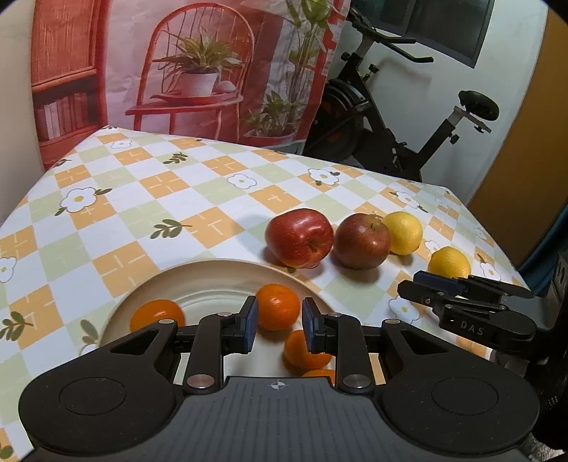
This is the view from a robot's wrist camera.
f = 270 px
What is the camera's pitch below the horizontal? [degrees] 39°.
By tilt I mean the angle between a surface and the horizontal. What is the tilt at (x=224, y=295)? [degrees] 13°.
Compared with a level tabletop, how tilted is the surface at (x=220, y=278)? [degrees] 46°.
